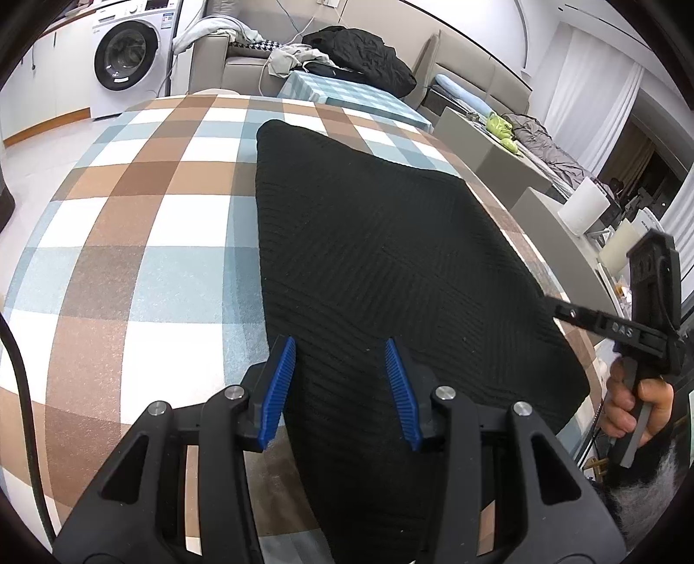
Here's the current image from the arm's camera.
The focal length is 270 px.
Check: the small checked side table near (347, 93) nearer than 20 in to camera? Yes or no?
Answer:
no
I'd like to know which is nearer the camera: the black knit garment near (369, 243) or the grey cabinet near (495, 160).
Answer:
The black knit garment, I think.
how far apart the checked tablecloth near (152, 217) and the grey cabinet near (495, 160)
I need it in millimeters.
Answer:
Straight line: 1069 mm.
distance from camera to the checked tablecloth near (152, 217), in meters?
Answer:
The camera is 0.201 m from the checked tablecloth near (152, 217).
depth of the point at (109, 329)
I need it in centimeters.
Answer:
Approximately 13.1 cm.
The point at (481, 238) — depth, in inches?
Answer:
About 11.5 in from the camera.
